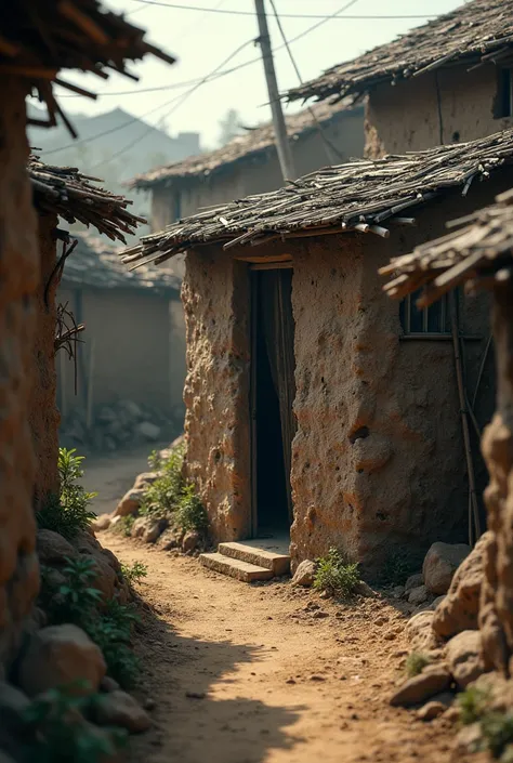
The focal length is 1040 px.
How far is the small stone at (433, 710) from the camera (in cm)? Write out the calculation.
Opposite edges: (417, 719), (442, 703)
Physical size ≈ 16.1 cm
Apparent size = √((442 − 417)² + (719 − 703)²) = 30 px
Depth = focal length × physical size / apparent size = 1040 × 16.1 / 30 = 558.1 cm
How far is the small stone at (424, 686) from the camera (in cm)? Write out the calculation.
Opposite edges: (390, 705), (450, 672)
Physical size ≈ 38.4 cm
Apparent size = √((450 − 390)² + (705 − 672)²) = 68 px
Depth = focal length × physical size / apparent size = 1040 × 38.4 / 68 = 587.3 cm
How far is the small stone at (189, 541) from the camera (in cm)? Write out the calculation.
Opposite edges: (191, 531), (191, 554)
Physical size ≈ 23.9 cm
Apparent size = 554 − 531 = 23 px
Depth = focal length × physical size / apparent size = 1040 × 23.9 / 23 = 1080.7 cm
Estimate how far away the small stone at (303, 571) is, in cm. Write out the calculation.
Opposite edges: (305, 559), (305, 587)
Physical size ≈ 24.2 cm
Apparent size = 587 − 559 = 28 px
Depth = focal length × physical size / apparent size = 1040 × 24.2 / 28 = 898.9 cm
